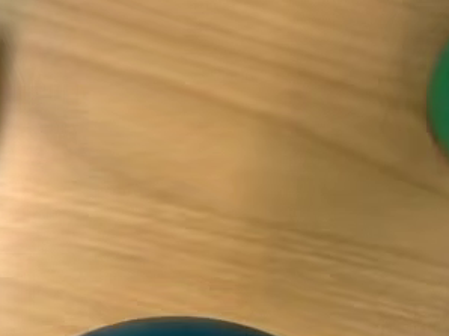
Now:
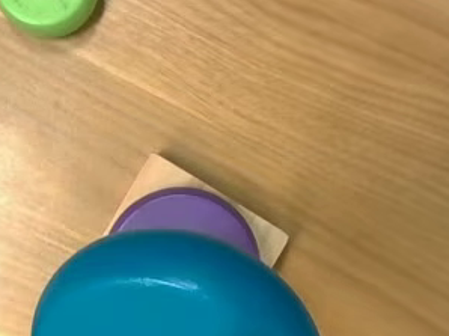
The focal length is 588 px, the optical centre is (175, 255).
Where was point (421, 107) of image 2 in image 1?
out of view
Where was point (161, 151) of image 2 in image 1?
out of view
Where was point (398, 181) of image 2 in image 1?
out of view
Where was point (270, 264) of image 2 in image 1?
out of view
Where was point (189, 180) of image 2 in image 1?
out of view
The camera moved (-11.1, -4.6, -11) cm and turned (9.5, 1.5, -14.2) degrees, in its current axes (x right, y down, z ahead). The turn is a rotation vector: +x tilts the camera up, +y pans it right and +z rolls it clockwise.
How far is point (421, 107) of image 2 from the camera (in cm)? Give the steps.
In image 1: out of view, so can't triangulate
Depth by eye ≈ 31.1 cm
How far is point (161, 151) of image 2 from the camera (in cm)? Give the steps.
In image 1: out of view, so can't triangulate
Depth by eye ≈ 31.5 cm
